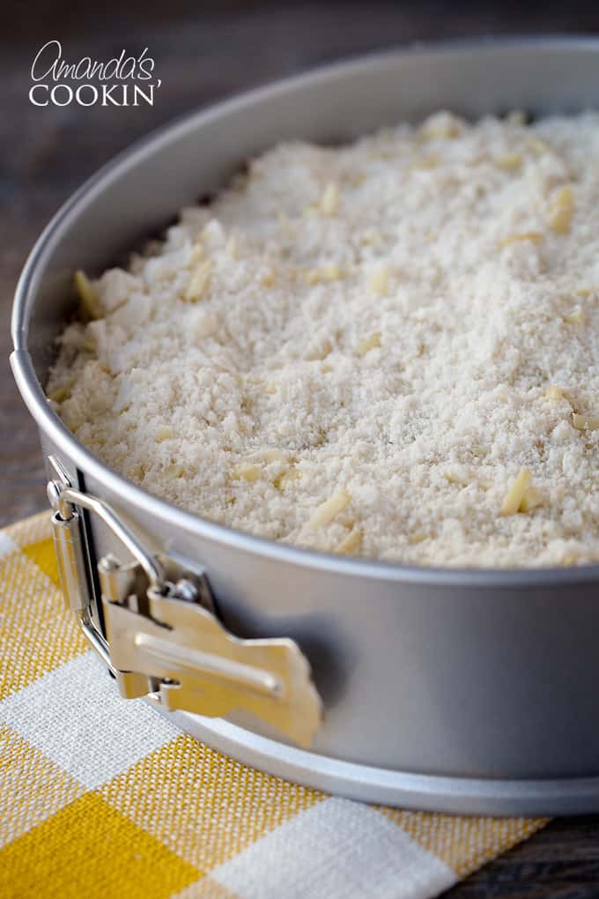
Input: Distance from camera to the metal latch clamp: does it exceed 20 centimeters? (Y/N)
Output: Y
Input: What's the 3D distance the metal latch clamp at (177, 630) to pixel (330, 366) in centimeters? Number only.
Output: 10.1
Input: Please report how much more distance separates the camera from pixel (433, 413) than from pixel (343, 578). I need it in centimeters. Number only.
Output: 7.6
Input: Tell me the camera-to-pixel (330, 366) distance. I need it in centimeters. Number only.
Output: 41.1
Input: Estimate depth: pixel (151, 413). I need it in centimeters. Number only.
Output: 39.5
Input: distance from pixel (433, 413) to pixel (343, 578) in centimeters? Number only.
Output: 8.6
